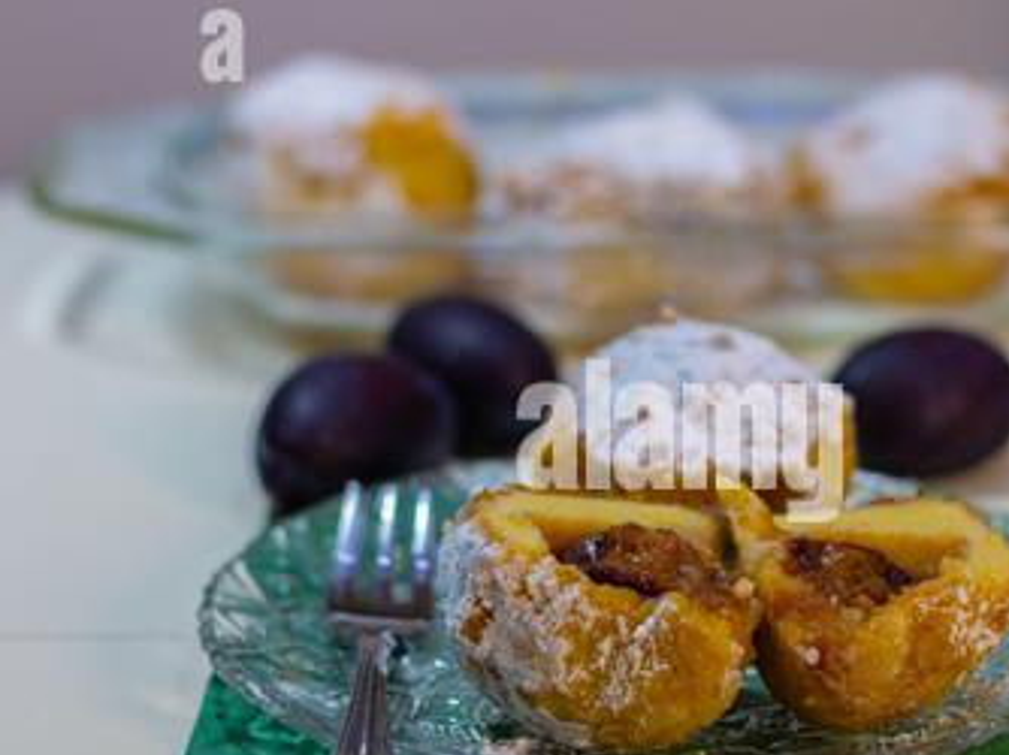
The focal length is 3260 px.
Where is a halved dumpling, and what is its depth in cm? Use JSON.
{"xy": [596, 614], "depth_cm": 59.4}
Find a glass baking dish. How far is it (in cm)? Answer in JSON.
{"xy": [657, 255], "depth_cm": 87.9}
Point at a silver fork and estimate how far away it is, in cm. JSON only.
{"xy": [376, 644], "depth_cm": 64.6}
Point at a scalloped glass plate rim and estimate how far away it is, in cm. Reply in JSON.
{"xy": [708, 753], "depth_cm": 60.9}
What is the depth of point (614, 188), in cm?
90.9
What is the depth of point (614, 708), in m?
0.596
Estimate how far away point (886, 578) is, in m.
0.624
